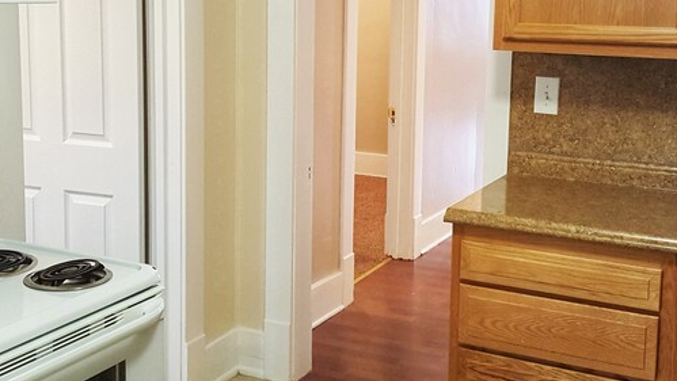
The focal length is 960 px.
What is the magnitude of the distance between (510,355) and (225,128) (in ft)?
4.60

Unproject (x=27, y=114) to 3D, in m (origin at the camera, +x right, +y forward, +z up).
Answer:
(-1.11, 3.43, 0.27)

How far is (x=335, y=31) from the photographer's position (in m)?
4.15

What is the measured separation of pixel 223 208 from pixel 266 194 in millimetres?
168

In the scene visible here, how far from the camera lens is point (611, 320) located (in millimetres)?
2527

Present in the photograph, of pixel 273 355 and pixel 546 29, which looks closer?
pixel 546 29

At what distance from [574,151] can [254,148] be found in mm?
1189

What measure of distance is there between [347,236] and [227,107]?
119cm

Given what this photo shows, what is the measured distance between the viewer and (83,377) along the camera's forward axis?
1.98 metres

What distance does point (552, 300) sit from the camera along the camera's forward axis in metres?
2.59

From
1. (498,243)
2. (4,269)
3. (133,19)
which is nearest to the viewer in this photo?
(4,269)

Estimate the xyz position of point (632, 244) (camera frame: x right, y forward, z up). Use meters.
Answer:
(0.75, 2.44, -0.14)

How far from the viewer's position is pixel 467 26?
568 cm

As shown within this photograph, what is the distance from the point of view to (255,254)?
366 cm

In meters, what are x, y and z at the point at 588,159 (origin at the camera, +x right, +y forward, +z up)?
(0.79, 3.03, 0.10)

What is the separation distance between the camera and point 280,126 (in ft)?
11.5

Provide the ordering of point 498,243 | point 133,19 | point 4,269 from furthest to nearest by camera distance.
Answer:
point 133,19, point 498,243, point 4,269

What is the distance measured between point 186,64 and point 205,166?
396mm

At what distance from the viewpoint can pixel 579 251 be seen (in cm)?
253

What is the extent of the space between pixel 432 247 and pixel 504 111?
2.41 m

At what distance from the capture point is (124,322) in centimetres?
206

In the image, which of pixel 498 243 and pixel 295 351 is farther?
pixel 295 351
